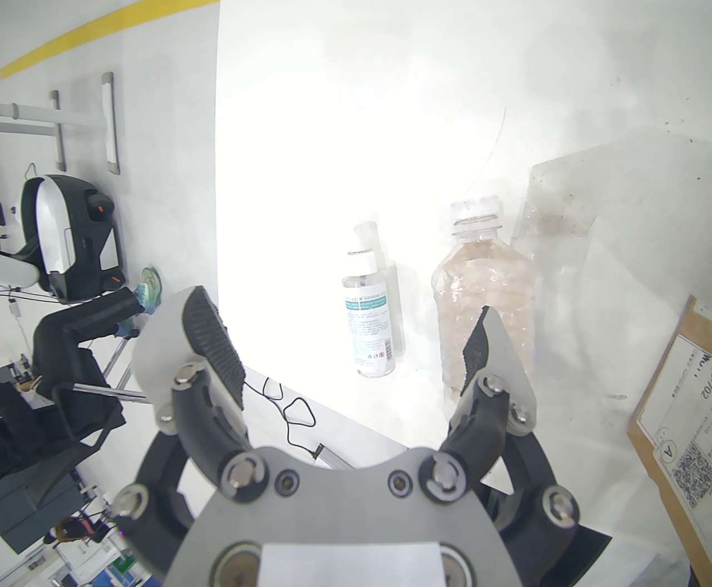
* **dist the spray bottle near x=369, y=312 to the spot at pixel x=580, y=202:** 7 in.
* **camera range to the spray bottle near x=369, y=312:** 9 in.
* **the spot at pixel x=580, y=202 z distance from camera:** 7 in.
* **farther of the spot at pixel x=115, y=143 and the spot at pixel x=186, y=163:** The spot at pixel x=115, y=143.
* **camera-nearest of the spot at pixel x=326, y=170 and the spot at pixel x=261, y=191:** The spot at pixel x=326, y=170.
